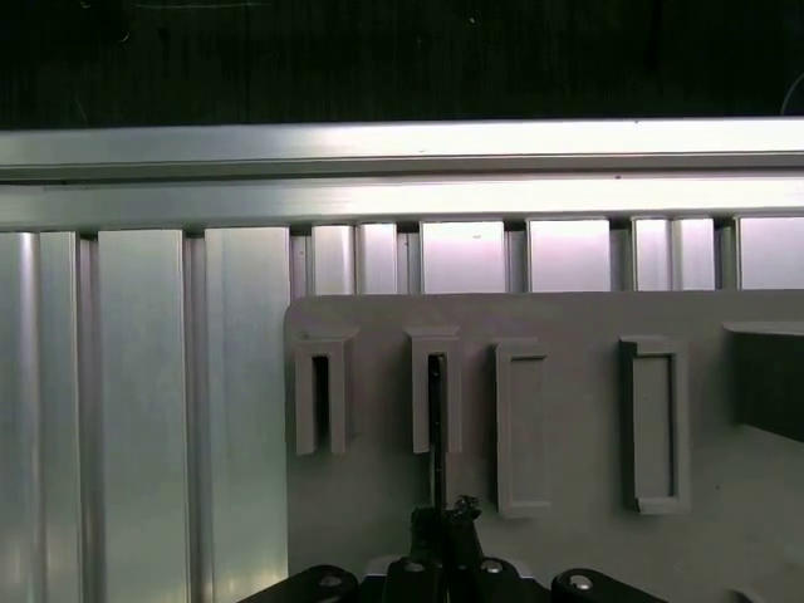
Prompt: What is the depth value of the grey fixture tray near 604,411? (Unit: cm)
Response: 17.8

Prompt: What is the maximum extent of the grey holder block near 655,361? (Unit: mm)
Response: 60

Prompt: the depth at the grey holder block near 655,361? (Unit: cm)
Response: 17.0

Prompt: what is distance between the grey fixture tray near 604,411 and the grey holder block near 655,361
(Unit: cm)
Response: 2.5

